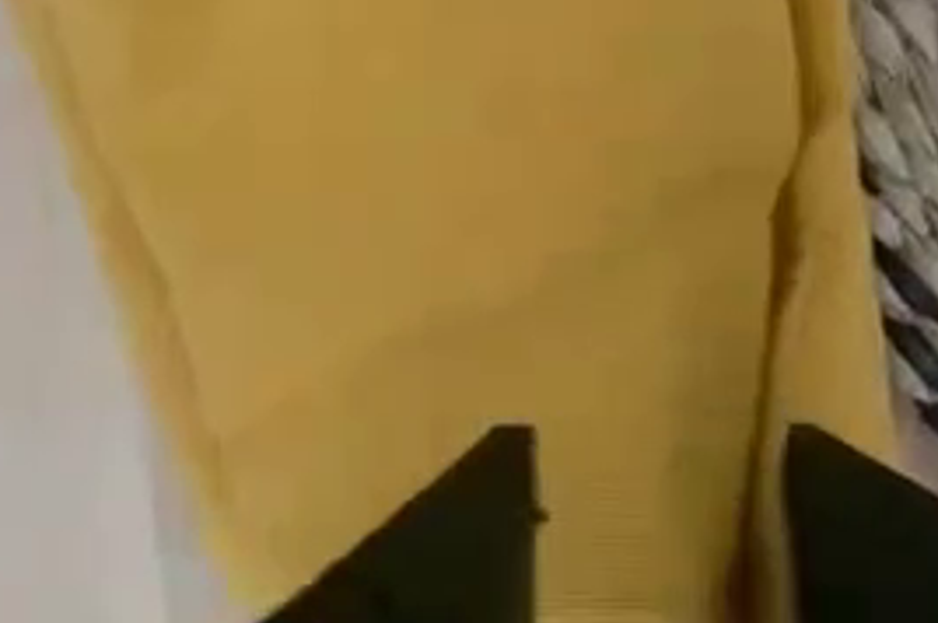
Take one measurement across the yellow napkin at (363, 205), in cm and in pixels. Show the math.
Real size ≈ 11.6 cm
Opposite edges: (98, 240), (851, 142)
Apparent size = √((851 − 98)² + (240 − 142)²) = 759 px
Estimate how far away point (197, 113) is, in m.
0.163
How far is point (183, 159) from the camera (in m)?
0.166
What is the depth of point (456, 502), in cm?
8.5
